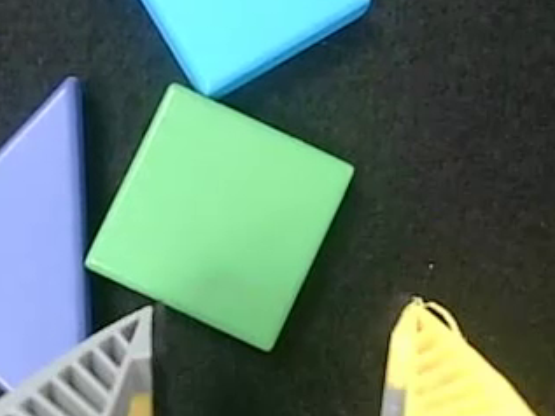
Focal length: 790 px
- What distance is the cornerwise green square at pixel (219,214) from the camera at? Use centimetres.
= 13.2
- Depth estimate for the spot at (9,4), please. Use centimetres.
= 14.2
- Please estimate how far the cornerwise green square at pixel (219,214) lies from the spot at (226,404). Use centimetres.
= 3.4
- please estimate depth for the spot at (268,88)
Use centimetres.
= 14.4
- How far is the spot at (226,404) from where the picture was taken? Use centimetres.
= 13.9
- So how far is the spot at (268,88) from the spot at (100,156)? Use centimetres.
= 3.3
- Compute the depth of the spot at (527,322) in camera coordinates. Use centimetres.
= 14.4
